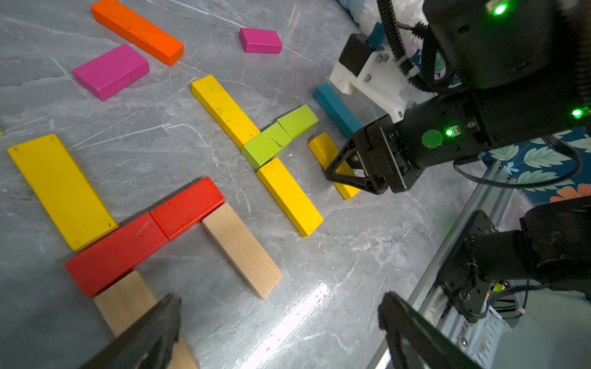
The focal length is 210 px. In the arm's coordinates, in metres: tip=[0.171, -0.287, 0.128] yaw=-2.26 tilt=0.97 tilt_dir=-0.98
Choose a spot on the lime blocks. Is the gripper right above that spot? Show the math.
Lime blocks: pixel (279, 137)
Going straight down, the gripper lands at: (237, 296)
Error right in the image: about 0.032 m
Error up in the image: about 0.166 m
Image right, in the arm's axes = (cos(yaw), sin(yaw)) = (cos(-2.26), sin(-2.26)) = (-0.636, -0.772)
Image up, in the arm's axes = (-sin(yaw), cos(yaw)) = (0.772, -0.636)
Move = error right * image right + error up * image up = 0.032 * (-0.636, -0.772) + 0.166 * (0.772, -0.636) = (0.108, -0.130) m
New position = tip + move = (0.171, -0.287) + (0.108, -0.130) = (0.279, -0.417) m
Distance to move = sqrt(0.108^2 + (-0.130)^2) = 0.169 m
Lined up (within 0.02 m)? 0.169 >= 0.02, so no
